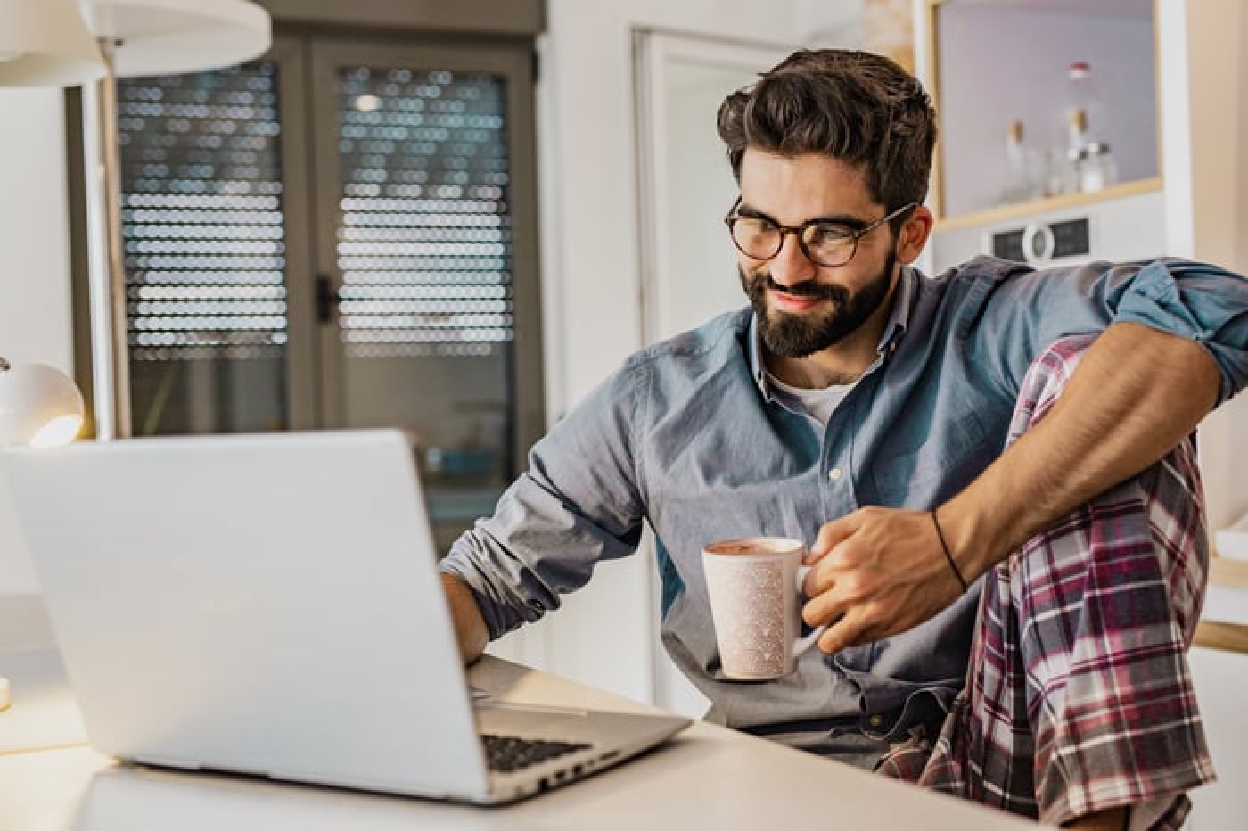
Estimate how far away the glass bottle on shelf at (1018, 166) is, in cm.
254.9
